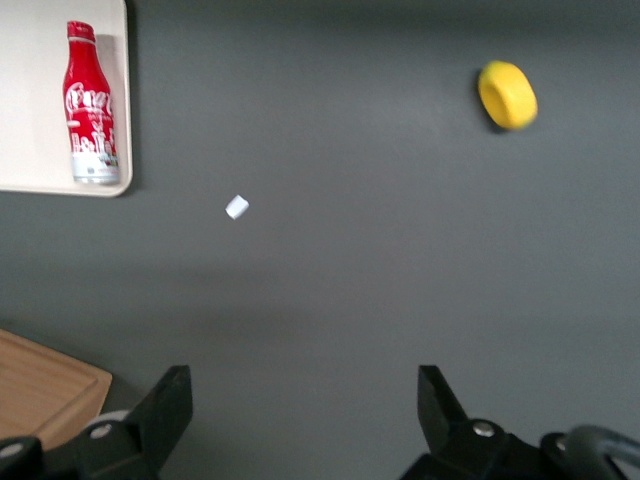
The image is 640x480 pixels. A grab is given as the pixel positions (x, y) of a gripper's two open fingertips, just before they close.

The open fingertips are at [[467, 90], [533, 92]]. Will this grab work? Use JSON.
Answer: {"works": true}

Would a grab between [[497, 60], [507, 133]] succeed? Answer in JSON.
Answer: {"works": true}

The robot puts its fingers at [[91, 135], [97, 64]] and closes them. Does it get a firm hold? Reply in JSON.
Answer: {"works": false, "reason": "too_narrow"}

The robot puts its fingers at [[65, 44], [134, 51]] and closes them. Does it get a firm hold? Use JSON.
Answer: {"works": false, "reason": "off_balance"}

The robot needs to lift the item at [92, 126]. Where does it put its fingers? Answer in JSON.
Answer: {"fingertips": [[62, 116], [129, 123]]}

